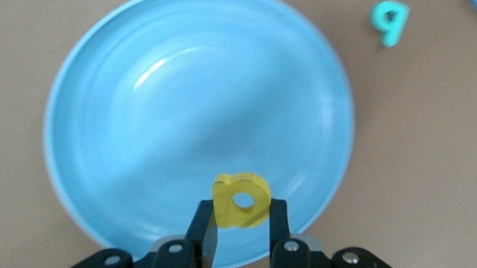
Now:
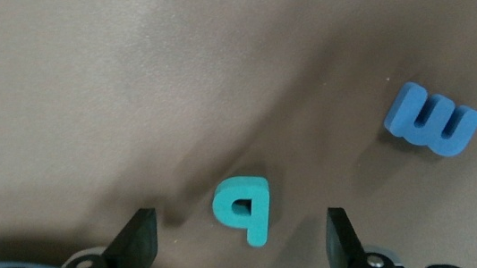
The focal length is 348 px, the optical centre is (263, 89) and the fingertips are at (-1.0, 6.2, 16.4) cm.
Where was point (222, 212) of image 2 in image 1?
[376, 18]
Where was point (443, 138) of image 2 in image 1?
out of view
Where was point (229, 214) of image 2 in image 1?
[382, 18]
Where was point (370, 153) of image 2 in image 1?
[455, 8]
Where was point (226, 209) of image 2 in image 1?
[379, 17]
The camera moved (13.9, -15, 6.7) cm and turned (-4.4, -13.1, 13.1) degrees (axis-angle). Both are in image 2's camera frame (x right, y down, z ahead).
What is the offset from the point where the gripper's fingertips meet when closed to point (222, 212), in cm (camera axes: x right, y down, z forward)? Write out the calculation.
In image 1: (376, 18)
Lens distortion: small
Without the rotation = (376, 18) rotated by (4.4, 13.1, -13.1) degrees = (450, -56)
Parallax in y = -56 - 212 = -268 px
Pixels from centre = -56 - 89 = -145 px
Depth = (focal length * move down - pixels from centre * move ahead) / parallax = (348 * (-15) - (-145) * 6.7) / (-268) = (-5220 - (-971.5)) / (-268) = -4248.5 / (-268) = 15.9 cm
Right of the camera = (x - centre x) * depth / focal length = (222 - 263) * 15.9 / 348 = -1.9 cm
Down from the camera = (y - centre y) * depth / focal length = (212 - 89) * 15.9 / 348 = 5.6 cm
Offset = (right, down, depth) - fingertips = (-1.9, 5.6, 15.9) - (-1.0, 6.2, 16.4) = (-0.9, -0.6, -0.5) cm
Would the fingertips close on that exact spot? yes
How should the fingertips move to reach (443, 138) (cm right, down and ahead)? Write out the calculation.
In image 1: out of view, so can't triangulate
Depth by eye ~ 15.0 cm
Right of the camera = (x - centre x) * depth / focal length = (443 - 263) * 15.0 / 348 = 7.8 cm
Down from the camera = (y - centre y) * depth / focal length = (138 - 89) * 15.0 / 348 = 2.1 cm
Offset = (right, down, depth) - fingertips = (7.8, 2.1, 15.0) - (-1.0, 6.2, 16.4) = (8.8, -4.1, -1.4) cm
Would the fingertips close on that exact spot? no
